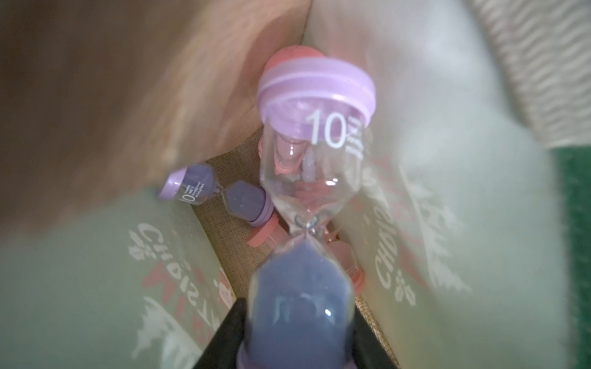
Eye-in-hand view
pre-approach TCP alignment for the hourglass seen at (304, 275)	0.2 inches right, 1.3 inches up.
